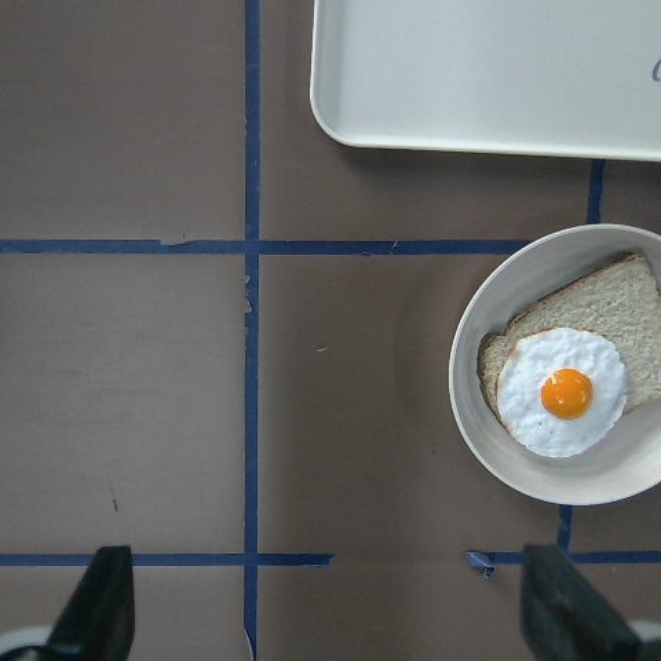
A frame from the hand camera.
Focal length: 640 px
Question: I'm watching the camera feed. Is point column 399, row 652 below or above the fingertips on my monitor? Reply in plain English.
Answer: Point column 399, row 652 appears below the fingertips in the photo.

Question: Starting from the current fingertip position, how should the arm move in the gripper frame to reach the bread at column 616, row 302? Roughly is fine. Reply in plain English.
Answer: 9 in to the right, 2 in up and 11 in forward, gripper frame.

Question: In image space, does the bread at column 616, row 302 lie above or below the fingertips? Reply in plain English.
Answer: The bread at column 616, row 302 appears above the fingertips in the camera image.

